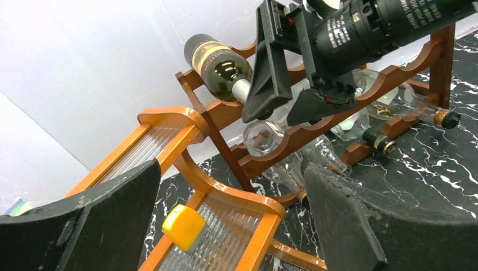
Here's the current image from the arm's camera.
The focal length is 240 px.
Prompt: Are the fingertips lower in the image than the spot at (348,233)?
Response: no

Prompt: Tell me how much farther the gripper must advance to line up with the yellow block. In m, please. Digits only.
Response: 0.024

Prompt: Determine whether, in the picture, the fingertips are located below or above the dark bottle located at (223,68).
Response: below

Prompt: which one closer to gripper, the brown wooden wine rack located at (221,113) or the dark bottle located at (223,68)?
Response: brown wooden wine rack

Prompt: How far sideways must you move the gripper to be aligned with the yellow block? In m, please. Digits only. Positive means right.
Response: -0.056

